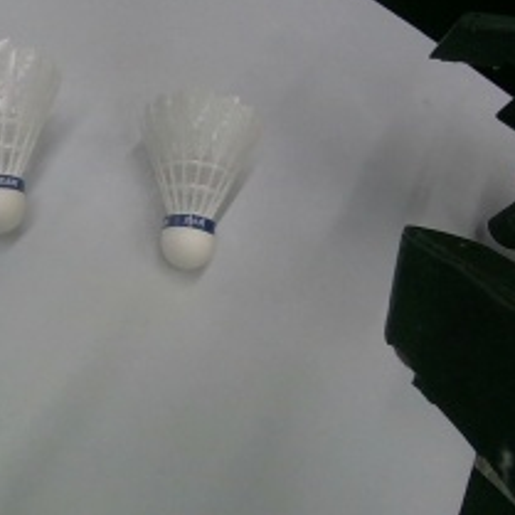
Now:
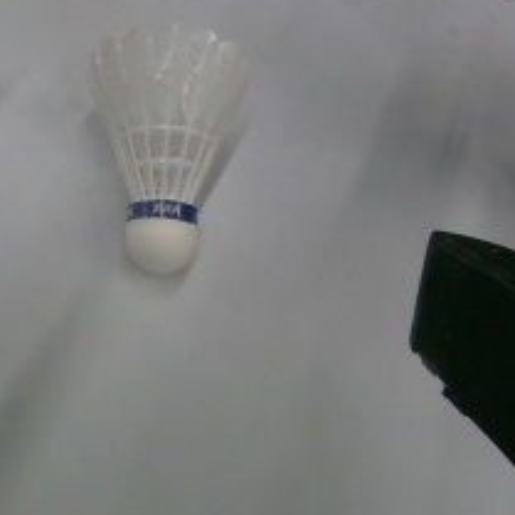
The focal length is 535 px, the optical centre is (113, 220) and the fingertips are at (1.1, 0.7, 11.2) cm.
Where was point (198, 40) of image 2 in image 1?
[227, 102]
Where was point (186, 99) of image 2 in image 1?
[214, 144]
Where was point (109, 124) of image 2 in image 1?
[155, 156]
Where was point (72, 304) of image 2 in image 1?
[116, 287]
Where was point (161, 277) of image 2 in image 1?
[184, 271]
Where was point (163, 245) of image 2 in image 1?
[188, 247]
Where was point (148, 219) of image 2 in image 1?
[179, 228]
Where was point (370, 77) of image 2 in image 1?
[358, 136]
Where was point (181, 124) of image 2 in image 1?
[209, 161]
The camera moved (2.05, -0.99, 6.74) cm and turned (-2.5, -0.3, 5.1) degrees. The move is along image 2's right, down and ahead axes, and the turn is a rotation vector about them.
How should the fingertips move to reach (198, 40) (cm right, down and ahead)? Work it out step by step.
In image 1: (227, 102)
Lens distortion: small
With the camera's turn undone = (227, 102) rotated by (2.5, 0.3, -5.1) degrees = (219, 67)
Shift in y = 67 - 40 = 27 px
Pixels from centre = 67 - 220 = -153 px
Depth = (focal length · move down - pixels from centre · move ahead) / shift = (535 · (-0.99) - (-153) · 6.74) / 27 = (-529.65 - (-1031.22)) / 27 = 501.57 / 27 = 18.6 cm
Right of the camera = (x - centre x) · depth / focal length = (198 - 113) · 18.6 / 535 = 3.0 cm
Down from the camera = (y - centre y) · depth / focal length = (40 - 220) · 18.6 / 535 = -6.3 cm
Offset = (right, down, depth) - fingertips = (3.0, -6.3, 18.6) - (1.1, 0.7, 11.2) = (1.9, -7.0, 7.4) cm
Is that point where the fingertips would close? no
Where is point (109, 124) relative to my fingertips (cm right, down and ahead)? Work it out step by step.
In image 1: (155, 156)
Lens distortion: small
With the camera's turn undone = (155, 156) rotated by (2.5, 0.3, -5.1) degrees = (151, 129)
Shift in x = 151 - 109 = 42 px
Pixels from centre = 151 - 113 = 38 px
Depth = (focal length · move right - pixels from centre · move ahead) / shift = (535 · 2.05 - 38 · 6.74) / 42 = (1096.75 - 256.12) / 42 = 840.63 / 42 = 20.0 cm
Right of the camera = (x - centre x) · depth / focal length = (109 - 113) · 20.0 / 535 = -0.1 cm
Down from the camera = (y - centre y) · depth / focal length = (124 - 220) · 20.0 / 535 = -3.6 cm
Offset = (right, down, depth) - fingertips = (-0.1, -3.6, 20.0) - (1.1, 0.7, 11.2) = (-1.2, -4.3, 8.8) cm
Is that point where the fingertips would close? no
